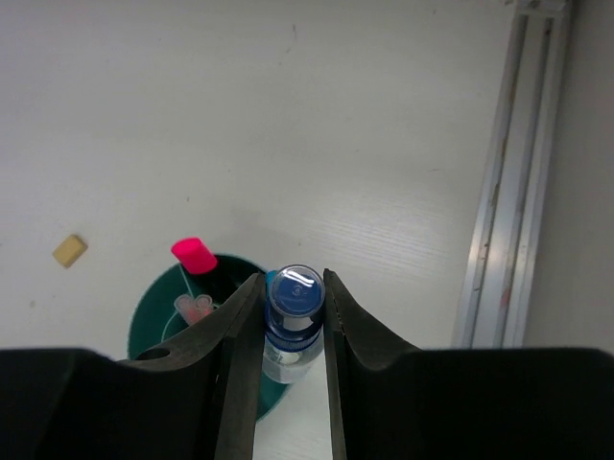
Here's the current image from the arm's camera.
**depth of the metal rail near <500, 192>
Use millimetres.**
417 mm

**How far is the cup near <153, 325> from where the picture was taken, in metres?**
0.350 m

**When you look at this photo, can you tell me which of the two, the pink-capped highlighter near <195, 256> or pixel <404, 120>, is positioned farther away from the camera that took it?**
pixel <404, 120>

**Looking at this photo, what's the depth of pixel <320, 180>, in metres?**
0.434 m

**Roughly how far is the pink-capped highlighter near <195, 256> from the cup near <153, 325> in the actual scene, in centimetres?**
9.7 cm

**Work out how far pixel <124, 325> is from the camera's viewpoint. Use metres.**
0.423 m

